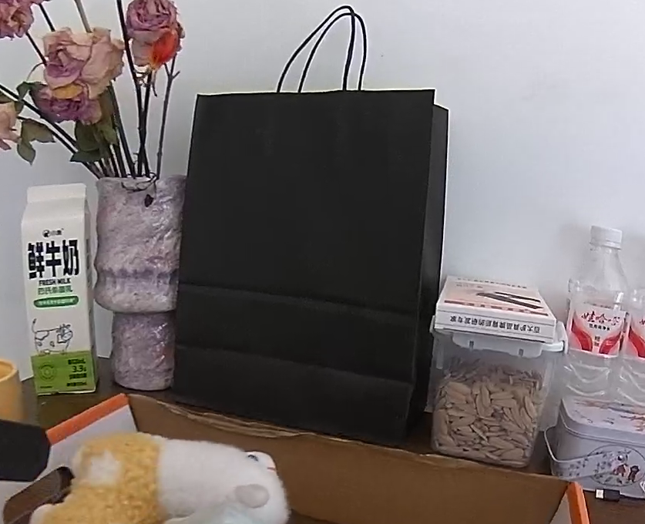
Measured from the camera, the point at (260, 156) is 0.549 metres away.
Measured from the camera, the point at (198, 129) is 0.570 metres away.
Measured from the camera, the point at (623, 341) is 0.502 metres away.
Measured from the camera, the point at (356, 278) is 0.517 metres away.
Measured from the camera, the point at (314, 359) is 0.536 metres away.
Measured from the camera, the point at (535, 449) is 0.502 metres away.
